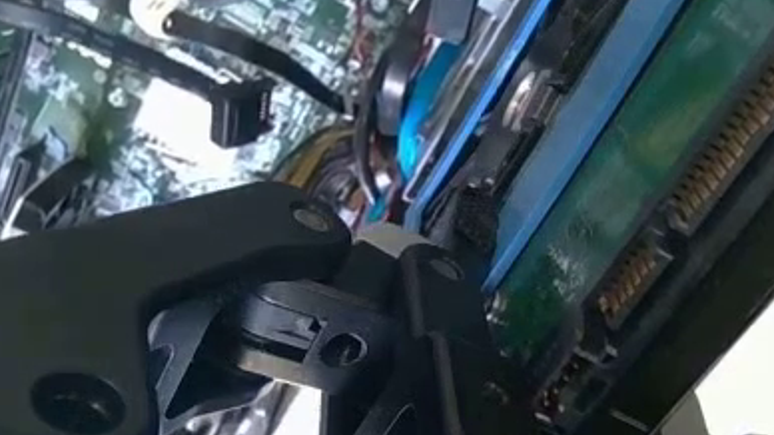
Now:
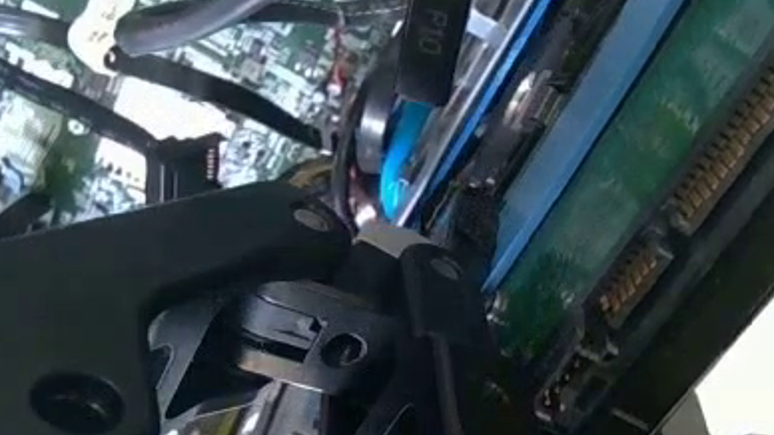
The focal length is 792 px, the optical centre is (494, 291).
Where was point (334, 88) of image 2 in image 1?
[353, 63]
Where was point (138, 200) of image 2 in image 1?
[170, 167]
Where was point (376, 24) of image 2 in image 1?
out of view
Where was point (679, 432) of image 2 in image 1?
on the gripper
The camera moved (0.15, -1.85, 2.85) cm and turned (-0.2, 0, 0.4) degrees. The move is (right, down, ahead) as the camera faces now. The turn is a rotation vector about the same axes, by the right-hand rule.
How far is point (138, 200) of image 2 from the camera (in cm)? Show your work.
In image 1: (170, 167)
Lens distortion: small
Corrected for the turn = (170, 167) rotated by (0.2, 0, -0.4) degrees = (169, 166)
Parallax in y = 166 − 200 = -34 px
Pixels from centre = 166 − 291 = -125 px
Depth = (focal length × move down − pixels from centre × move ahead) ÷ parallax = (792 × (-1.85) − (-125) × 2.85) ÷ (-34) = (-1465.2 − (-356.25)) ÷ (-34) = -1108.95 ÷ (-34) = 32.6 cm
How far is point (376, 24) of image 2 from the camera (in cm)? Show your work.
In image 1: out of view, so can't triangulate
Estimated depth ≈ 30.3 cm
